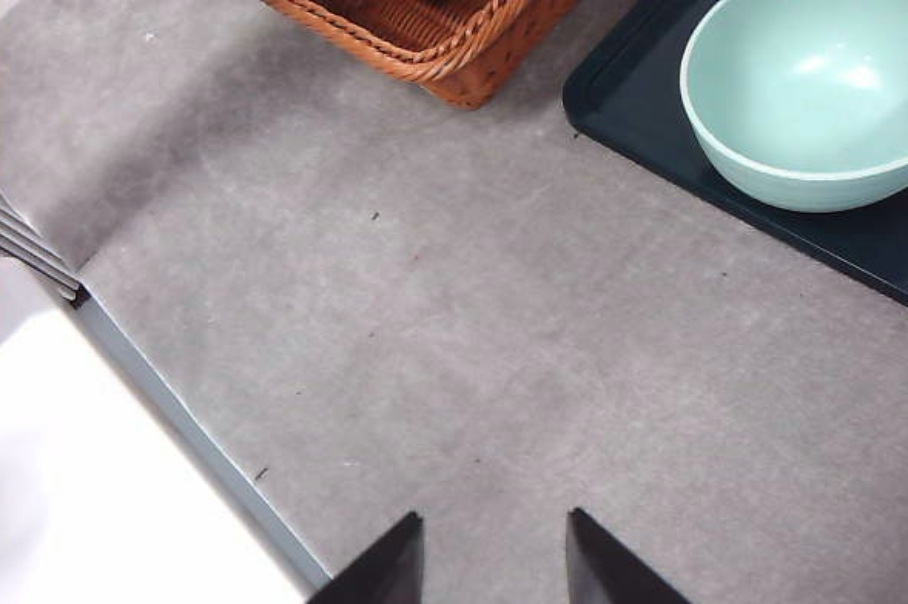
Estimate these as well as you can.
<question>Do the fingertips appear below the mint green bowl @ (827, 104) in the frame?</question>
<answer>yes</answer>
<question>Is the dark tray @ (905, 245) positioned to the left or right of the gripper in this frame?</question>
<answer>right</answer>
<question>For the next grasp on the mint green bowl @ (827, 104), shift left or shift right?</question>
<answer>right</answer>
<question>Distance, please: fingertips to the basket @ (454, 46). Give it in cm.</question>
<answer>approximately 29.0 centimeters</answer>
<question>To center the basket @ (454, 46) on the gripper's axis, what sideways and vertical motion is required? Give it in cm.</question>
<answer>left: 1.9 centimeters / up: 9.5 centimeters</answer>
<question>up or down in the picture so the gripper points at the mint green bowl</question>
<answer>up</answer>
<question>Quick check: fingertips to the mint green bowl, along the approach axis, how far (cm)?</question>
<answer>approximately 25.7 centimeters</answer>
